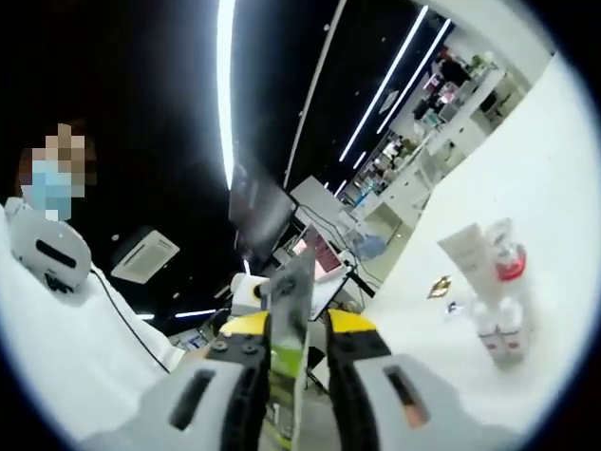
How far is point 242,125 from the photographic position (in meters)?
2.376

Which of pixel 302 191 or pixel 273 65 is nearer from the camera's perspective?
pixel 273 65

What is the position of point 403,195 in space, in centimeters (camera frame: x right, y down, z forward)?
(145.9, -42.6, 252.0)

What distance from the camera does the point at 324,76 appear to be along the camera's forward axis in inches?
99.28

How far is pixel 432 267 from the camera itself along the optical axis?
47.2cm

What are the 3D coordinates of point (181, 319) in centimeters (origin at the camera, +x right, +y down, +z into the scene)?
(-327.0, 261.3, 435.0)

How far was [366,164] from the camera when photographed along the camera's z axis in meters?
5.076

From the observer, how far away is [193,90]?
1402 mm

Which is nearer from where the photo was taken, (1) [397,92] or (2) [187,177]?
(2) [187,177]

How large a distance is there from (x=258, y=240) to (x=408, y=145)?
495.1 cm

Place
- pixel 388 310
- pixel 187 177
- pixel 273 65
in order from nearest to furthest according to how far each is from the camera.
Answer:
pixel 388 310
pixel 273 65
pixel 187 177

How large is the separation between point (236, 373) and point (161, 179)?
253.9 cm

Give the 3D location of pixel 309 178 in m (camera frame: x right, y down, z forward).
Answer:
(0.232, -1.284, 5.284)

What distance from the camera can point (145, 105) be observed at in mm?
1129

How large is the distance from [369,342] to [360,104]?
16.693 ft

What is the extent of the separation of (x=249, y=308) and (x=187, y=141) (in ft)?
7.394

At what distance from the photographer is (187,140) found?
72.13 inches

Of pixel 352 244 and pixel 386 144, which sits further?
pixel 386 144

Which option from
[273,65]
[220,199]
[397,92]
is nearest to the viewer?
[273,65]

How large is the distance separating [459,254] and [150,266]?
3375 millimetres

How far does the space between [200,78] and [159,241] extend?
6.994 feet

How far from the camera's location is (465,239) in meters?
0.155

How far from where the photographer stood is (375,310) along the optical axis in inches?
22.68
